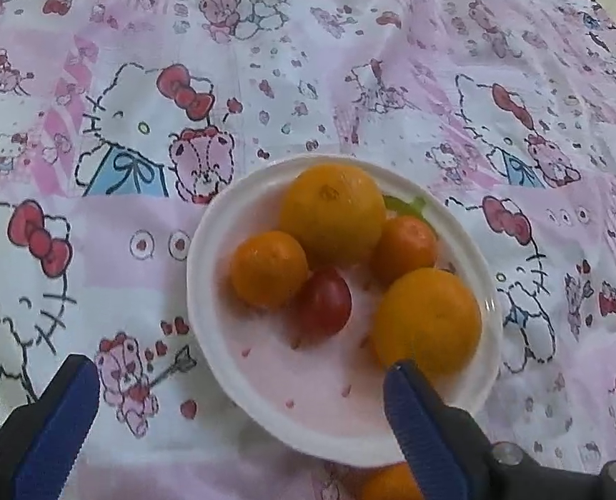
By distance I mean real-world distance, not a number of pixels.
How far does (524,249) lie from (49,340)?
0.325 m

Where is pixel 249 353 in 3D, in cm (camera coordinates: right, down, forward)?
(-3.0, 5.6, 23.1)

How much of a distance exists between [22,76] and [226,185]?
0.589ft

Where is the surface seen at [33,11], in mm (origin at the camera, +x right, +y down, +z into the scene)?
(-229, -210, 285)

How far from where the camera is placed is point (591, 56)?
0.554 metres

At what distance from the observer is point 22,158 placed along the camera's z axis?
0.222m

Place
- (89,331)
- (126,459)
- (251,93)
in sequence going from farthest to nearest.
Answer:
1. (251,93)
2. (89,331)
3. (126,459)

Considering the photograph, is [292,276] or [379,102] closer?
[292,276]

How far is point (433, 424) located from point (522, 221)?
0.282 metres

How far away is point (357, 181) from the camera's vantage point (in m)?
0.252

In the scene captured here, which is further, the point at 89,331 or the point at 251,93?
the point at 251,93

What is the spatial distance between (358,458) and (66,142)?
25.5cm

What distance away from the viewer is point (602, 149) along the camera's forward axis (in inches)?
15.45

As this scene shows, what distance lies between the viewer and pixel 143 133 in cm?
27.4

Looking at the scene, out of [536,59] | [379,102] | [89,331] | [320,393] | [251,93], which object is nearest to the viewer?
[89,331]

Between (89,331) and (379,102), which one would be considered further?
(379,102)

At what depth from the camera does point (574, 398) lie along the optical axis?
0.884 feet

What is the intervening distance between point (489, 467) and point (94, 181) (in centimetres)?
25.3

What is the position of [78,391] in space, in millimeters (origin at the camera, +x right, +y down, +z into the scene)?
(-54, 35, 92)

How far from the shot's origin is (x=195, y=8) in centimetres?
37.2

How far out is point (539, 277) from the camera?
0.996 feet

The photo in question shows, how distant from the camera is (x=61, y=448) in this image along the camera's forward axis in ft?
0.256

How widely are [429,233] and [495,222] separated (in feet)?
0.263
